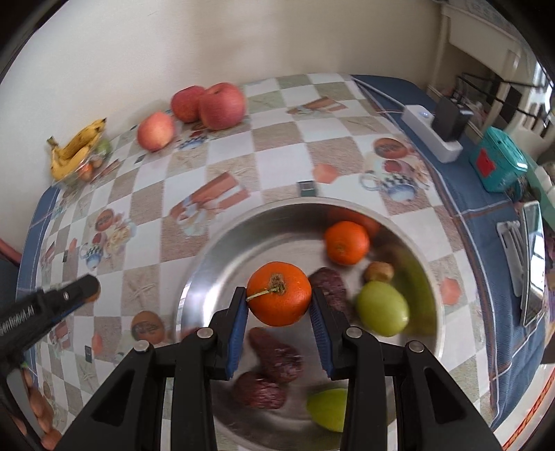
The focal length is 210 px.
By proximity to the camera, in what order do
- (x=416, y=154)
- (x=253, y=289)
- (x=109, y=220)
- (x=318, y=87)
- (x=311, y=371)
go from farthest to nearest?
1. (x=318, y=87)
2. (x=109, y=220)
3. (x=416, y=154)
4. (x=311, y=371)
5. (x=253, y=289)

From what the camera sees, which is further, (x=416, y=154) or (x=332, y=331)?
(x=416, y=154)

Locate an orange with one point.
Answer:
(279, 299)

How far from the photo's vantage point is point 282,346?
15.2 centimetres

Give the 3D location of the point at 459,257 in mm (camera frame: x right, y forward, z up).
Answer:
(211, 178, -23)

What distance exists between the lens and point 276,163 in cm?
25.5

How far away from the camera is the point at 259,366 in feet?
0.556

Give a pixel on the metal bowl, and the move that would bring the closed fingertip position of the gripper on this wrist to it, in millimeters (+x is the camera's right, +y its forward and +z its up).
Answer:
[222, 250], offset (-52, 67, 25)

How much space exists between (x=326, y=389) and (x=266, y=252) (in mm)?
147

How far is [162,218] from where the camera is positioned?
251mm

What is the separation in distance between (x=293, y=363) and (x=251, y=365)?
0.160 feet

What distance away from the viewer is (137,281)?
0.728 feet

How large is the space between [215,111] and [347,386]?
383 mm

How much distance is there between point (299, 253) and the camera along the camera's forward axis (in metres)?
0.209

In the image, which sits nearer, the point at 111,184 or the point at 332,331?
the point at 332,331

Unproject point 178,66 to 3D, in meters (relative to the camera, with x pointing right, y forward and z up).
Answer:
(-0.210, 0.309, 0.368)

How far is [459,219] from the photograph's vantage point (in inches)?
7.59

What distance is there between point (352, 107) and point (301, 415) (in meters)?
0.444

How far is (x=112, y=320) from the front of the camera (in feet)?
0.665
